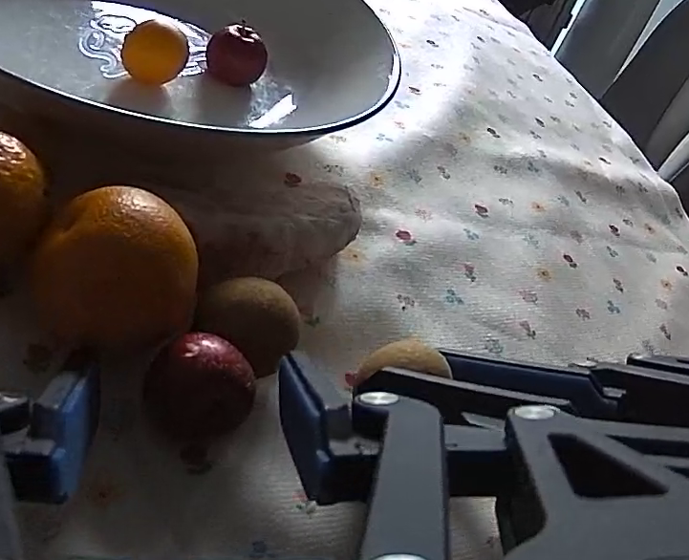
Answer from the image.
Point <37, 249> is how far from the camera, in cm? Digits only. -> 15.0
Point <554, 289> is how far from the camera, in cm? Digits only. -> 27.9
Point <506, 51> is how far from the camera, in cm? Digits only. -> 45.3
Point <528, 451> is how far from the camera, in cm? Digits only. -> 9.1
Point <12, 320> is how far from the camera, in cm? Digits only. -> 16.3
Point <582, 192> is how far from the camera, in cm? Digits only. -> 34.9
